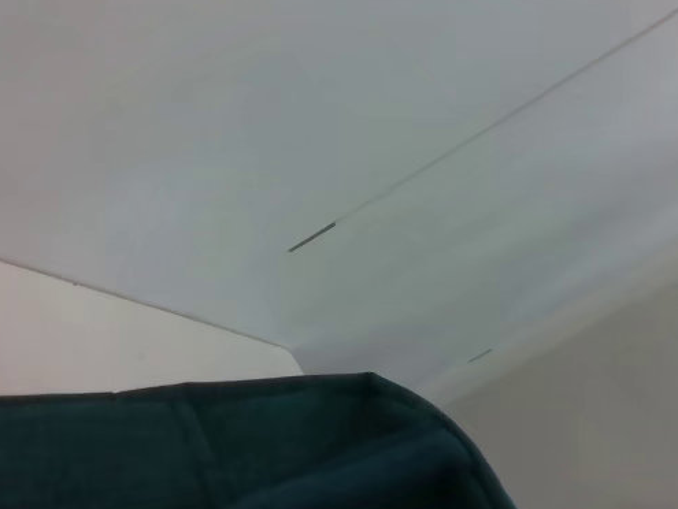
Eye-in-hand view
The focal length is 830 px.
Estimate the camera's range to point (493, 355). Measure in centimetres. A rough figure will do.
About 133 centimetres
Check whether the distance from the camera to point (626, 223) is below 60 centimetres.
No
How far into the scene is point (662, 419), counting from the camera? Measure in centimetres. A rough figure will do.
About 146 centimetres
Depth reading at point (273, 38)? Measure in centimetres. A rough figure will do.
About 41 centimetres
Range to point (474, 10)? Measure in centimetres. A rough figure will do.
About 46 centimetres
